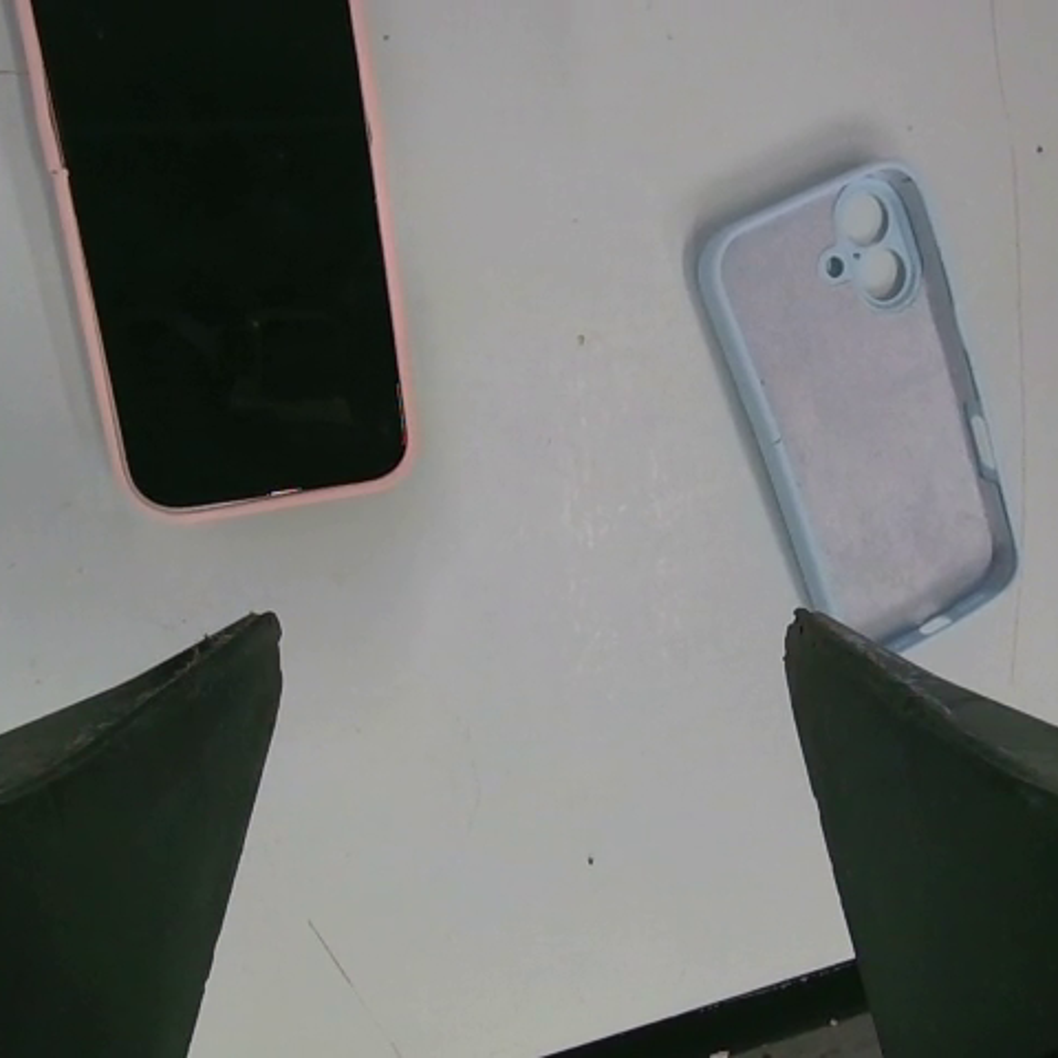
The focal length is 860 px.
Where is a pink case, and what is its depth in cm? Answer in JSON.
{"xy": [395, 474], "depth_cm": 22.8}
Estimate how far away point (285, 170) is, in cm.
20.7
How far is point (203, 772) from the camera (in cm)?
11.5
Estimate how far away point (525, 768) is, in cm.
26.8
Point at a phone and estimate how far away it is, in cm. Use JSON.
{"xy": [210, 131], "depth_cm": 20.1}
